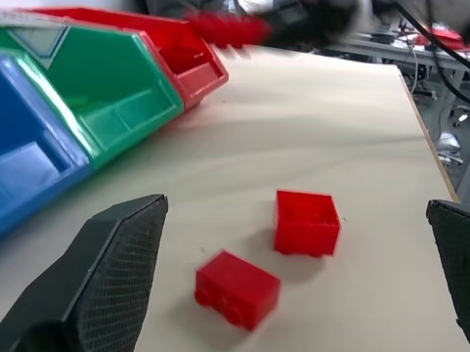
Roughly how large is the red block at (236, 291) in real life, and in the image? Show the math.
True size: about 3.5 cm
Opposite edges: (198, 271), (271, 309)
Size in pixels = sqrt((271 - 198)^2 + (309 - 271)^2) = 82 px
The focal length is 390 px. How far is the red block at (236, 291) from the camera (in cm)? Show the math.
Distance from the camera = focal length * true size / size in pixels = 390 * 3.5 / 82 = 16.6 cm
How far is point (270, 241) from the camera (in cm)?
21.3
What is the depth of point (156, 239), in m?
0.093
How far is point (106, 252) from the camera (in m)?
0.067
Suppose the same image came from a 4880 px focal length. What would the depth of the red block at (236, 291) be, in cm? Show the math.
Distance from the camera = focal length * true size / size in pixels = 4880 * 3.5 / 82 = 208.3 cm
